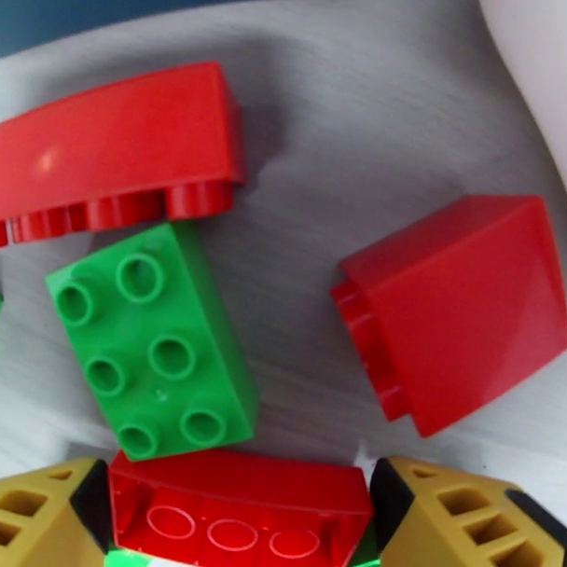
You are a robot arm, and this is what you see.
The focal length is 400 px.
### For the TCP to reach the long red lego at 128,152, what translation is needed in the TCP frame in centimeters?
Left: 2.1 centimetres, then up: 7.7 centimetres, then forward: 0.2 centimetres

### Relative to the claw's center line in the wrist camera, how far up or down is the green six-stud brick at 140,310 in centimeters?
Up: 4.7 centimetres

### How far must I push the gripper forward so the fingertips line up with the green six-stud brick at 140,310 in centimeters?
About 0.7 centimetres

